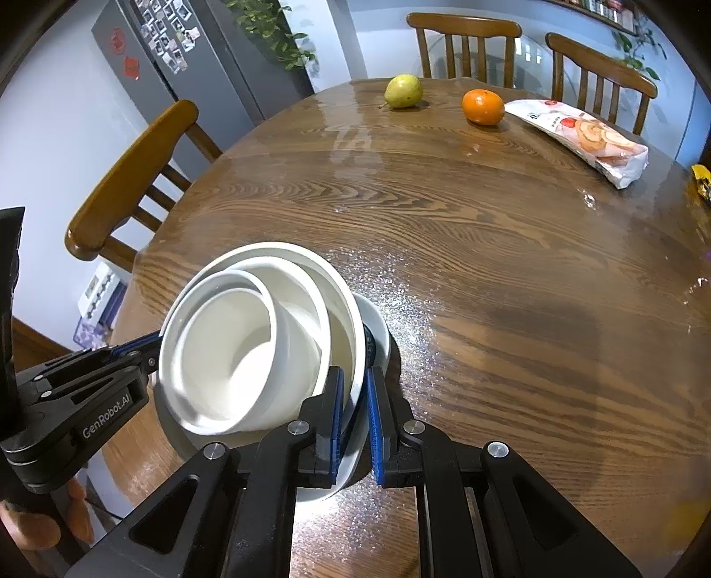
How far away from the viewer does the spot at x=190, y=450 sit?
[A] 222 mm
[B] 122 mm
[B] 122 mm

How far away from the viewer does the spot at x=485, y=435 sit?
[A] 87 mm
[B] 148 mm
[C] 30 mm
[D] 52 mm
[B] 148 mm

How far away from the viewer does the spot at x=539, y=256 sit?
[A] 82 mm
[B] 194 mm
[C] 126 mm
[B] 194 mm

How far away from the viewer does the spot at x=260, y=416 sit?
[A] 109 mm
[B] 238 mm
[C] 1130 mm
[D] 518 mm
[A] 109 mm

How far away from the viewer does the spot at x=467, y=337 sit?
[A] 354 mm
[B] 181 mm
[B] 181 mm

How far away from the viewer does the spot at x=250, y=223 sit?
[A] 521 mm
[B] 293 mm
[B] 293 mm

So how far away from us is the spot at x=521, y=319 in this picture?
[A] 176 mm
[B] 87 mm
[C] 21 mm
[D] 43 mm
[A] 176 mm

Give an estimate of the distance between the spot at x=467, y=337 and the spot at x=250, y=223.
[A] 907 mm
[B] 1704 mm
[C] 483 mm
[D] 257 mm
[D] 257 mm

